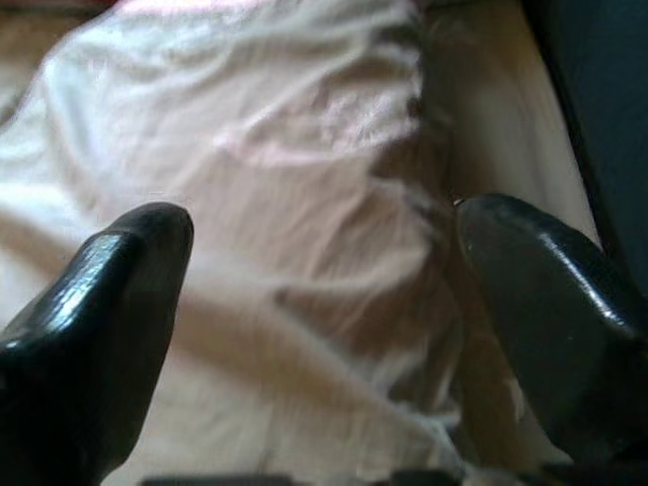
From where the picture was taken, the spot at pixel <192, 33> is about 36.9 centimetres away.
The distance between the lens and the spot at pixel <31, 160> is 28.7 centimetres.
The z-distance from the camera to the spot at pixel <165, 326> is 8.5 centimetres.
The distance from the camera to the spot at pixel <619, 70> is 30.4 centimetres.
The spot at pixel <287, 242> has a depth from the camera of 19.9 centimetres.
Measured from the camera, the spot at pixel <27, 119> sits behind the spot at pixel <589, 265> by 26.2 centimetres.
